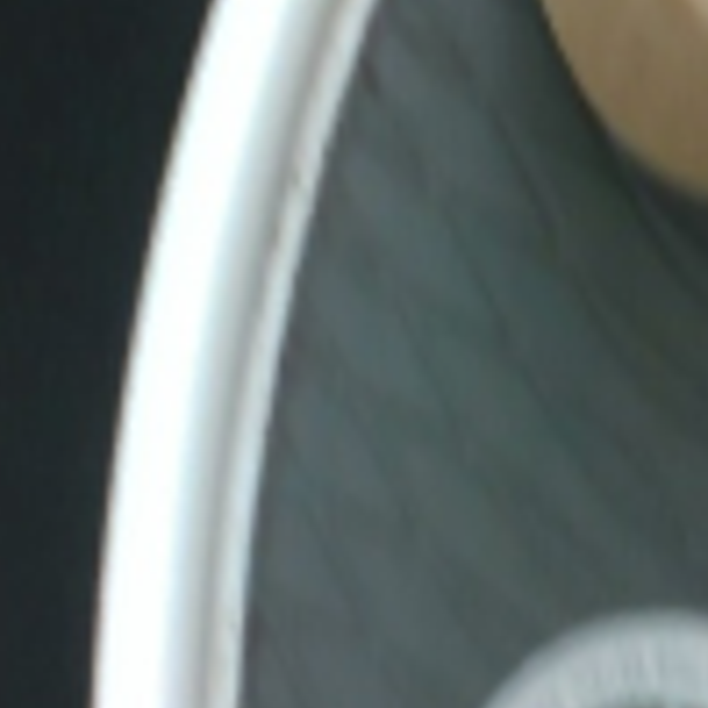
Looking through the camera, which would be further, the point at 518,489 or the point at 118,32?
the point at 118,32

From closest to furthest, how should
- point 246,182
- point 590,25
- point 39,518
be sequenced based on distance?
point 590,25 < point 246,182 < point 39,518

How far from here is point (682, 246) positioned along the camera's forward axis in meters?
0.219

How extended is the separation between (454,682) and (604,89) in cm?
5.4

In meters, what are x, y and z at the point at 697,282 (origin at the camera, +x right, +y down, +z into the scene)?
(0.043, -0.006, 0.218)

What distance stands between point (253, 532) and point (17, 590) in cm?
19.3

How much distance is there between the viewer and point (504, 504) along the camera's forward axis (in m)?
0.218

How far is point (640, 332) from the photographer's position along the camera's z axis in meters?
0.218

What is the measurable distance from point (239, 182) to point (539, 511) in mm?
46

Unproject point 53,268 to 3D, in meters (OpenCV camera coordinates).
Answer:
(-0.067, -0.013, 0.403)

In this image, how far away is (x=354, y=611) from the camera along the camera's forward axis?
0.218 meters

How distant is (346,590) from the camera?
0.218 m

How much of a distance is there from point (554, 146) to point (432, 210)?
16mm

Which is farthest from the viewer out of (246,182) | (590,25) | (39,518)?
(39,518)

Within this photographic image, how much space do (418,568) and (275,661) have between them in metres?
0.019

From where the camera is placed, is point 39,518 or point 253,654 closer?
point 253,654

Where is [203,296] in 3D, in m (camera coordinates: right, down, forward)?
(-0.018, -0.005, 0.213)

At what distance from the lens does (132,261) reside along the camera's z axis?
0.402m

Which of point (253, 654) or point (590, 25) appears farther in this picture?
point (253, 654)

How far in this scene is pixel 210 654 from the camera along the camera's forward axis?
216mm

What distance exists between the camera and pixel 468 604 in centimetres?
21.8

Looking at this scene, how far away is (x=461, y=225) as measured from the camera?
0.220 metres
